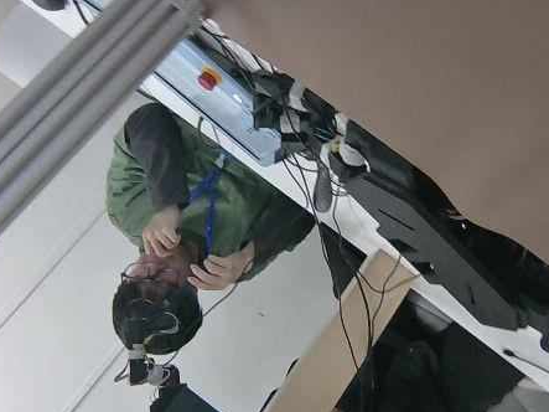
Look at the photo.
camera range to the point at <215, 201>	150 cm
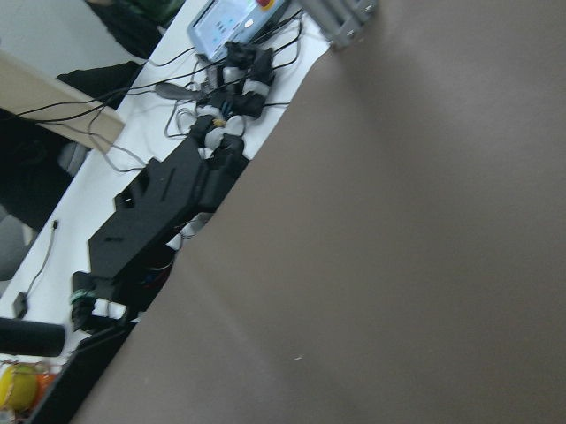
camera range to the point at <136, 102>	101 cm
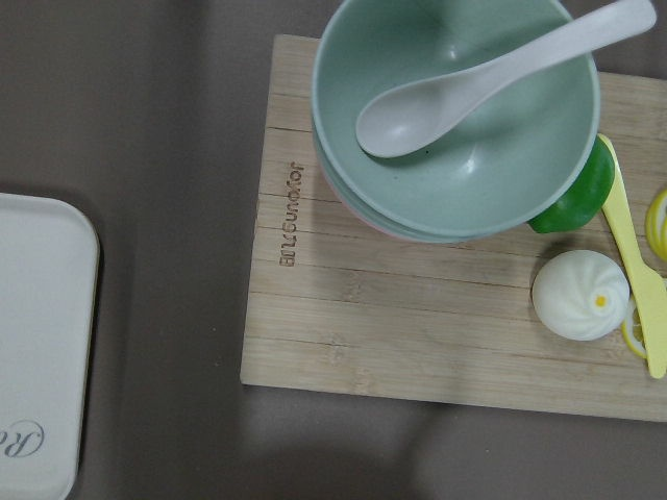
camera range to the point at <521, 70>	23 cm
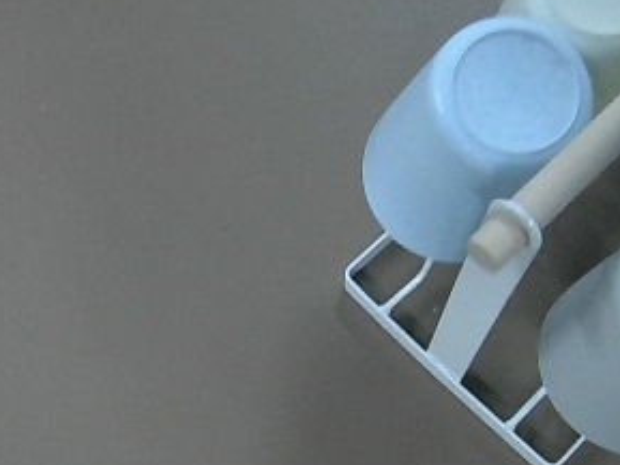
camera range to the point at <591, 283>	36 cm
